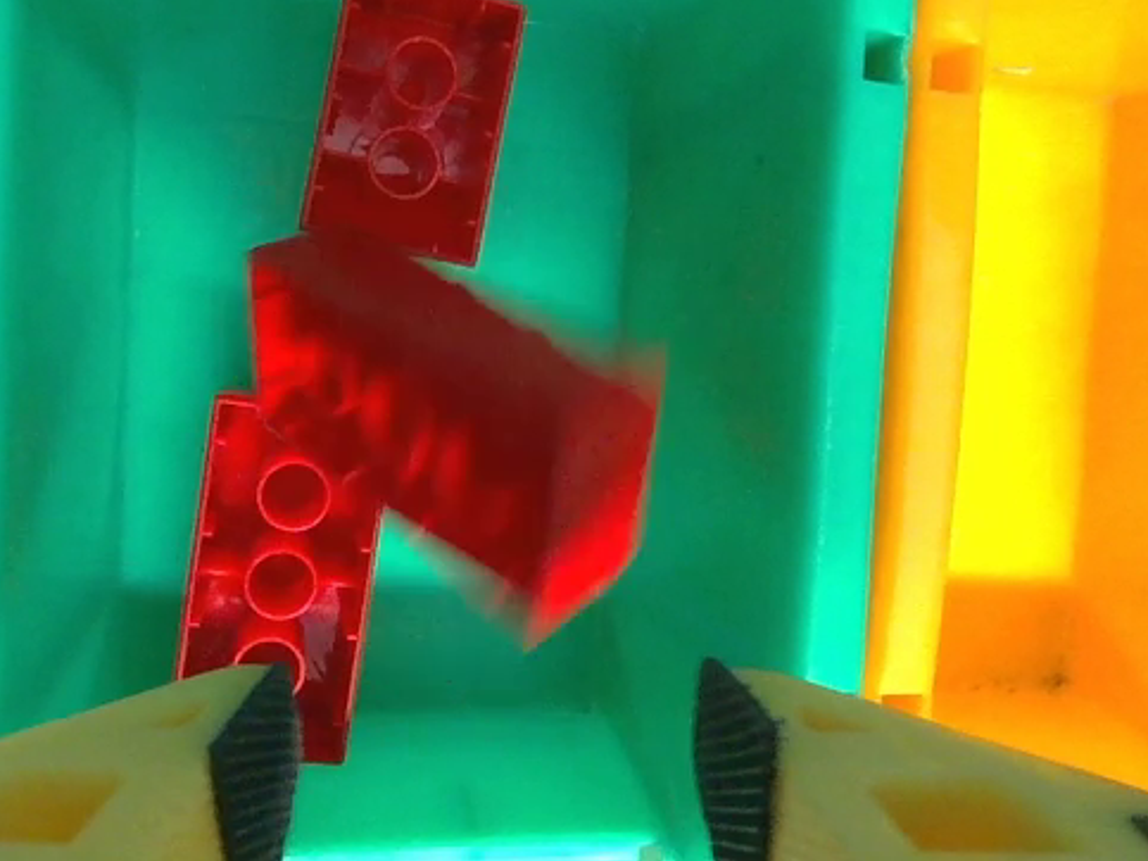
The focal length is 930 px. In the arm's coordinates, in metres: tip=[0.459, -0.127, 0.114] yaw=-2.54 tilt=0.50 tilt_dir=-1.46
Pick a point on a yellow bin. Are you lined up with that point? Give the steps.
Yellow bin: pixel (1058, 602)
Spot straight below the gripper: (382, 527)
Offset right in the picture: about 0.160 m
Offset up in the picture: about -0.025 m
Picture right, in the arm's axes = (cos(yaw), sin(yaw)) = (cos(-2.54), sin(-2.54)) = (-0.824, -0.566)
Picture up, in the arm's axes = (-sin(yaw), cos(yaw)) = (0.566, -0.824)
Move = offset right * picture right + offset up * picture up = 0.160 * (-0.824, -0.566) + (-0.025) * (0.566, -0.824) = (-0.146, -0.070) m
Target = tip + move = (0.459, -0.127) + (-0.146, -0.070) = (0.313, -0.197) m
Distance to move = sqrt((-0.146)^2 + (-0.070)^2) = 0.162 m
Lined up (within 0.02 m)? 0.162 >= 0.02, so no
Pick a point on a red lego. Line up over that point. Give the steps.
Red lego: pixel (424, 55)
Spot straight below the gripper: (382, 527)
Offset right in the picture: about 0.005 m
Offset up in the picture: about 0.088 m
Picture right, in the arm's axes = (cos(yaw), sin(yaw)) = (cos(-2.54), sin(-2.54)) = (-0.824, -0.566)
Picture up, in the arm's axes = (-sin(yaw), cos(yaw)) = (0.566, -0.824)
Move = offset right * picture right + offset up * picture up = 0.005 * (-0.824, -0.566) + 0.088 * (0.566, -0.824) = (0.046, -0.075) m
Target = tip + move = (0.459, -0.127) + (0.046, -0.075) = (0.505, -0.202) m
Distance to move = sqrt(0.046^2 + (-0.075)^2) = 0.088 m
Lined up before moving (within 0.02 m)? 0.088 >= 0.02, so no
